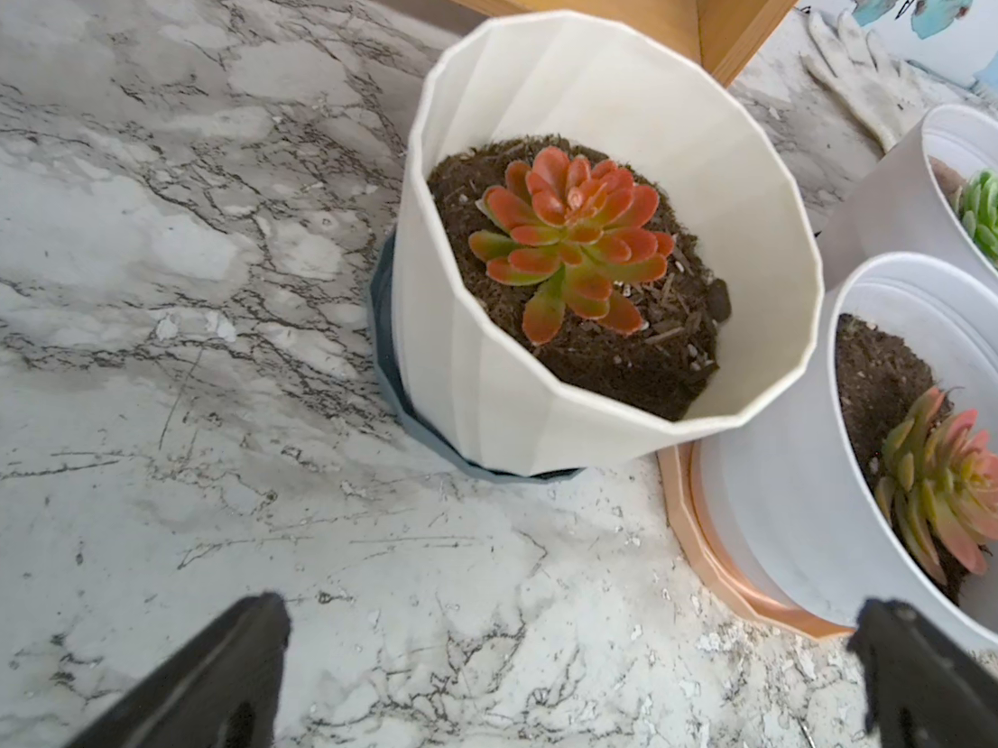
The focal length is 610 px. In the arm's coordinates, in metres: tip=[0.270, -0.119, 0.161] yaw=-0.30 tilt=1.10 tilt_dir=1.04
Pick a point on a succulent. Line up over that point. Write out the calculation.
Succulent: at (574, 241)
Where the gripper would land: (389, 672)
Offset right in the image ≈ 0.019 m
Offset up in the image ≈ 0.102 m
Image right, in the arm's axes = (cos(yaw), sin(yaw)) = (cos(-0.30), sin(-0.30)) = (0.955, -0.296)
Image up, in the arm's axes = (-sin(yaw), cos(yaw)) = (0.296, 0.955)
Move = offset right × image right + offset up × image up = 0.019 × (0.955, -0.296) + 0.102 × (0.296, 0.955) = (0.048, 0.092) m
New position = tip + move = (0.270, -0.119) + (0.048, 0.092) = (0.318, -0.027) m
Length of the move = √(0.048² + 0.092²) = 0.104 m
Lined up to begin with (within 0.02 m)? 0.104 ≥ 0.02, so no
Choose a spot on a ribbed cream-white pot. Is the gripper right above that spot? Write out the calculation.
Ribbed cream-white pot: at (540, 387)
Where the gripper would land: (389, 672)
Offset right in the image ≈ 0.005 m
Offset up in the image ≈ 0.051 m
Image right, in the arm's axes = (cos(yaw), sin(yaw)) = (cos(-0.30), sin(-0.30)) = (0.955, -0.296)
Image up, in the arm's axes = (-sin(yaw), cos(yaw)) = (0.296, 0.955)
Move = offset right × image right + offset up × image up = 0.005 × (0.955, -0.296) + 0.051 × (0.296, 0.955) = (0.020, 0.047) m
New position = tip + move = (0.270, -0.119) + (0.020, 0.047) = (0.290, -0.072) m
Length of the move = √(0.020² + 0.047²) = 0.051 m
Lined up (within 0.02 m)? 0.051 ≥ 0.02, so no
